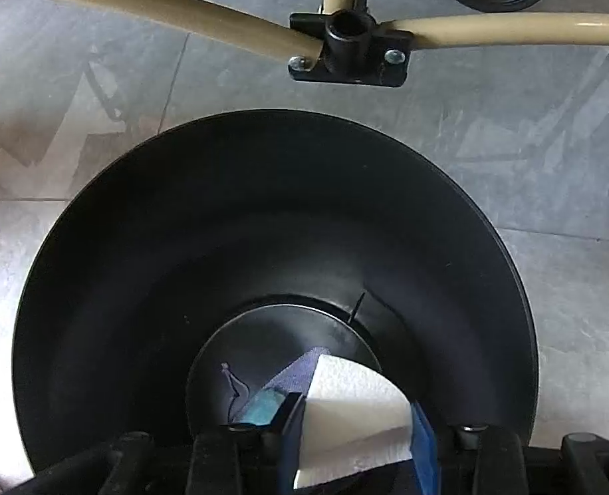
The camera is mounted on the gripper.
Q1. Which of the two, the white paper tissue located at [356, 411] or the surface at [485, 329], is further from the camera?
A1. the surface at [485, 329]

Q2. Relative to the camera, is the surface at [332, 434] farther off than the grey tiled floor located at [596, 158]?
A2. no

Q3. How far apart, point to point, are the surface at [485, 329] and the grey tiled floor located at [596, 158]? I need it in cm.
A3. 46 cm

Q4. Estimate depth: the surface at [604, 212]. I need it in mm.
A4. 517 mm

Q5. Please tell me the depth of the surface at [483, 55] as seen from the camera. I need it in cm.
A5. 60 cm

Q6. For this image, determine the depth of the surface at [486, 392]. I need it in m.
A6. 0.21 m

